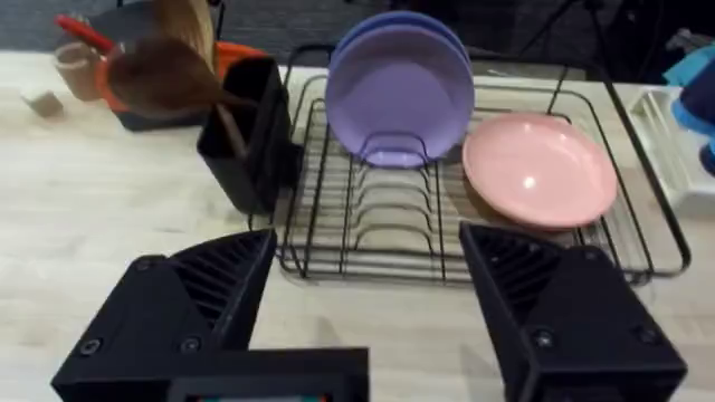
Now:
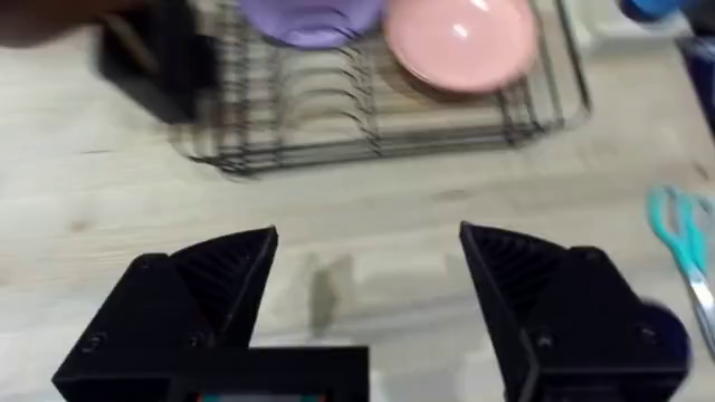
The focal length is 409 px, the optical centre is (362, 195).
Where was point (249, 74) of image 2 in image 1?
[327, 182]
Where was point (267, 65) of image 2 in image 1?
[345, 176]
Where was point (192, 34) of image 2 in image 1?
[285, 139]
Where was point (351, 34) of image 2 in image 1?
[427, 159]
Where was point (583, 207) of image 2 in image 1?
[689, 377]
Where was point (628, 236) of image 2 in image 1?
out of view
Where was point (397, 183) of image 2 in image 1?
[461, 310]
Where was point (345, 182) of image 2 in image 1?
[405, 300]
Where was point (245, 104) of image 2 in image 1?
[319, 209]
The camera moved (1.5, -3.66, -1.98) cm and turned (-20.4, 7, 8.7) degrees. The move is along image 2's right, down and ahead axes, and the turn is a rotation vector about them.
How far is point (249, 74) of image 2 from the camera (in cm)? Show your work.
Match in image 1: (327, 182)
Lens distortion: small
Corrected for the turn = (327, 182) rotated by (20.4, -7, -8.7) degrees = (257, 37)
Disparity in y = 37 − 74 = -37 px
Pixels from centre = 37 − 195 = -158 px
Depth = (focal length × move down − pixels from centre × move ahead) ÷ disparity = (409 × (-3.66) − (-158) × (-1.98)) ÷ (-37) = (-1496.94 − 312.84) ÷ (-37) = -1809.78 ÷ (-37) = 48.9 cm
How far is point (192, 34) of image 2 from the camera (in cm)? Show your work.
Match in image 1: (285, 139)
Lens distortion: small
Corrected for the turn = (285, 139) rotated by (20.4, -7, -8.7) degrees = (198, -10)
Disparity in y = -10 − 34 = -44 px
Pixels from centre = -10 − 195 = -205 px
Depth = (focal length × move down − pixels from centre × move ahead) ÷ disparity = (409 × (-3.66) − (-205) × (-1.98)) ÷ (-44) = (-1496.94 − 405.9) ÷ (-44) = -1902.84 ÷ (-44) = 43.2 cm
